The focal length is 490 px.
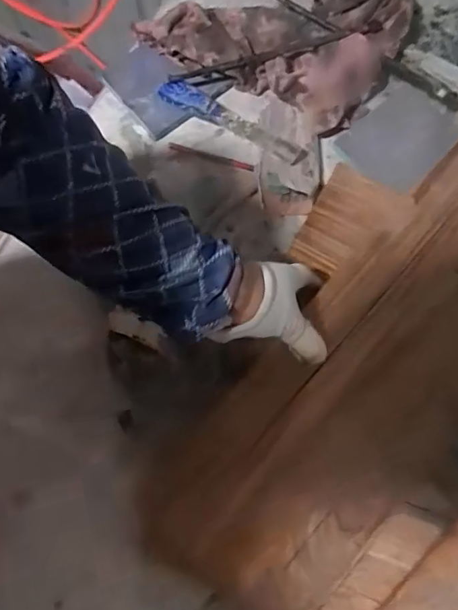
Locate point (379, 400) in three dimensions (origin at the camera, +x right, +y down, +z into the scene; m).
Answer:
(0.136, 0.087, 0.442)

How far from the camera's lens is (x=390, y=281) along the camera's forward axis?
1.519 feet

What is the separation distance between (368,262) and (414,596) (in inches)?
11.87

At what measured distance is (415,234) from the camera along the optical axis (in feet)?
1.544

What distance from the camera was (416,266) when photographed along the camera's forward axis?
469 millimetres

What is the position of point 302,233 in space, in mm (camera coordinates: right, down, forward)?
(77, -75, 520)

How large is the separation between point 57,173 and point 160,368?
0.676ft

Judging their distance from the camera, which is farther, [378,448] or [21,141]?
[378,448]

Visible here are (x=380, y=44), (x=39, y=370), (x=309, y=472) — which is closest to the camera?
(x=309, y=472)

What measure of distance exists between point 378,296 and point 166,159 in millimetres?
278

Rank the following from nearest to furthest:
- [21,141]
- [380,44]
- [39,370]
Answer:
[21,141] → [39,370] → [380,44]

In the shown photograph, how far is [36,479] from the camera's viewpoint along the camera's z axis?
0.461m

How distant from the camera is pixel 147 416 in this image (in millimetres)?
459

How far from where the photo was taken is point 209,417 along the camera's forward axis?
44.1cm

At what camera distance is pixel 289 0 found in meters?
0.579

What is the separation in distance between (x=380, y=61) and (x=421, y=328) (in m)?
0.319

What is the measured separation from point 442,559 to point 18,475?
39.7 centimetres

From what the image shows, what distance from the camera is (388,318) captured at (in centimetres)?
45.7

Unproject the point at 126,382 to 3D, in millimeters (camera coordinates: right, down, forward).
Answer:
(-96, 72, 452)

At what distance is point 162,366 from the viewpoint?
17.54 inches

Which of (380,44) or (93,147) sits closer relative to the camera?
(93,147)

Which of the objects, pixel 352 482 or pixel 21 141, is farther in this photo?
pixel 352 482

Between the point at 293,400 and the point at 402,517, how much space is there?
16.1 cm
